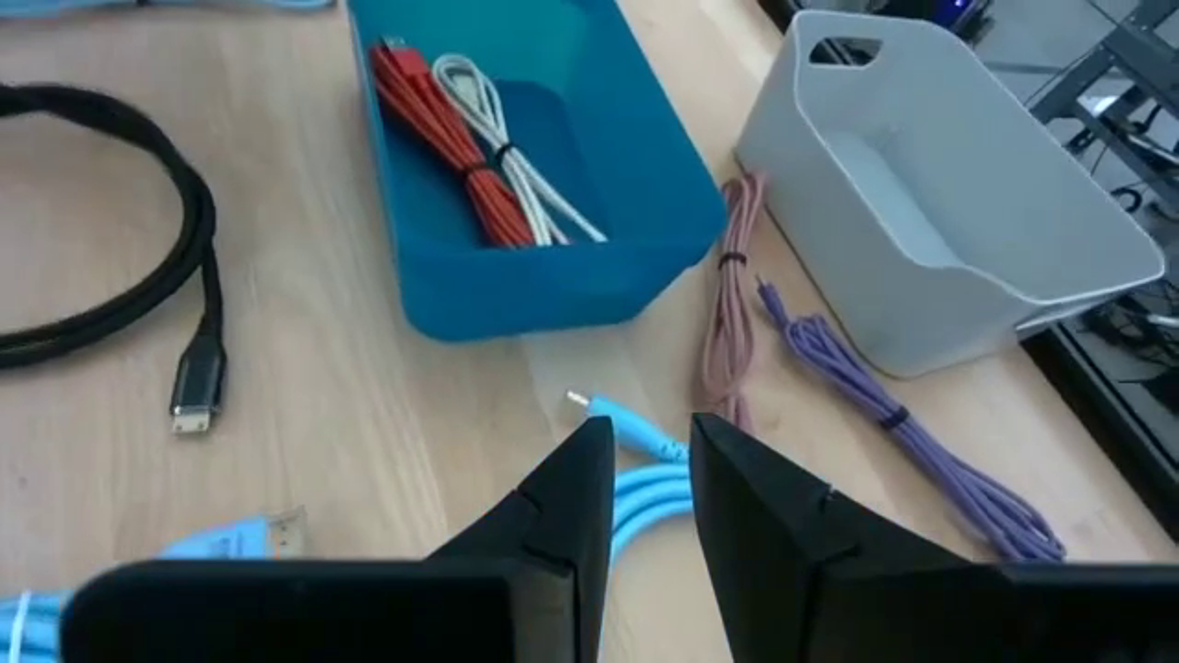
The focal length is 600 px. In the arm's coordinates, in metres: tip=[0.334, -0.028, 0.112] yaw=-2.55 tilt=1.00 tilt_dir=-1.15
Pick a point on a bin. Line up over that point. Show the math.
Bin: at (958, 185)
Spot straight below the gripper: (533, 583)
Gap right in the image ≈ 0.247 m
Gap up in the image ≈ 0.242 m
Image right, in the arm's axes = (cos(yaw), sin(yaw)) = (cos(-2.55), sin(-2.55)) = (-0.830, -0.558)
Image up, in the arm's axes = (-sin(yaw), cos(yaw)) = (0.558, -0.830)
Move = gap right × image right + gap up × image up = 0.247 × (-0.830, -0.558) + 0.242 × (0.558, -0.830) = (-0.070, -0.339) m
Target = tip + move = (0.334, -0.028) + (-0.070, -0.339) = (0.264, -0.367) m
Distance to move = √((-0.070)² + (-0.339)²) = 0.346 m
Lined up to begin with (within 0.02 m)? 0.346 ≥ 0.02, so no
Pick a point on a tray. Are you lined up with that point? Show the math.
Tray: at (551, 277)
Spot straight below the gripper: (533, 583)
Gap right in the image ≈ -0.008 m (as if seen from straight overhead; perspective puts the point's pixel right of the landing spot)
Gap up in the image ≈ 0.093 m
Image right, in the arm's axes = (cos(yaw), sin(yaw)) = (cos(-2.55), sin(-2.55)) = (-0.830, -0.558)
Image up, in the arm's axes = (-sin(yaw), cos(yaw)) = (0.558, -0.830)
Move = gap right × image right + gap up × image up = -0.008 × (-0.830, -0.558) + 0.093 × (0.558, -0.830) = (0.059, -0.073) m
Target = tip + move = (0.334, -0.028) + (0.059, -0.073) = (0.393, -0.101) m
Distance to move = √(0.059² + (-0.073)²) = 0.094 m
Lined up (within 0.02 m)? 0.094 ≥ 0.02, so no
